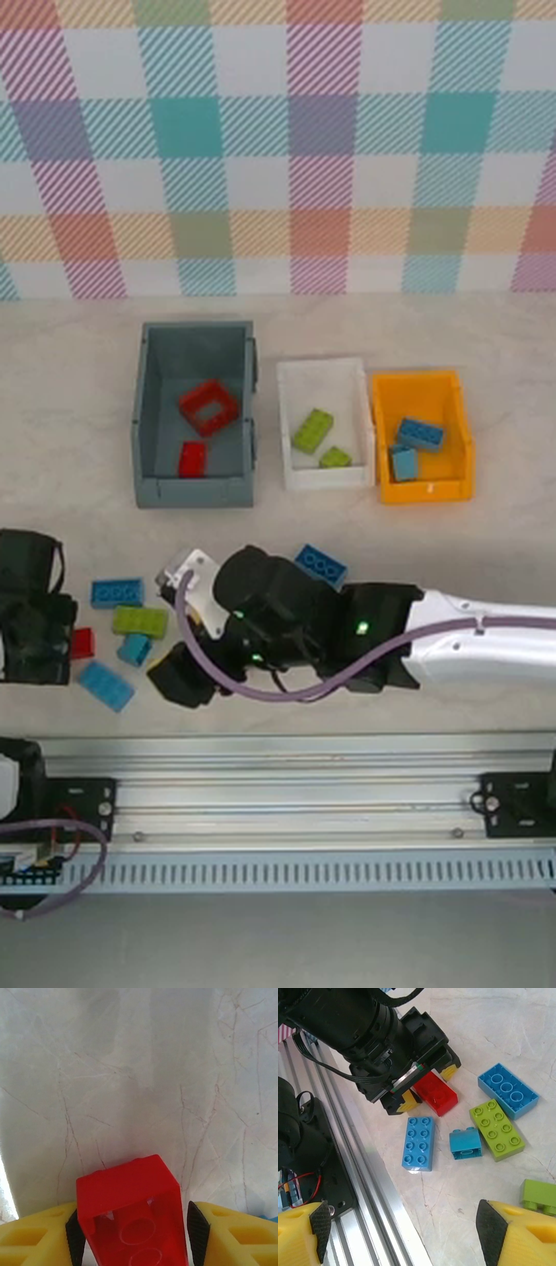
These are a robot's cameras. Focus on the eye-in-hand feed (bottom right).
Estimate the distance from the camera to the small blue lego at (466,1145). Report lengths in mm. Number only.
238
Would a 50 mm slot accommodate the small blue lego at (466,1145) widthwise?
Yes.
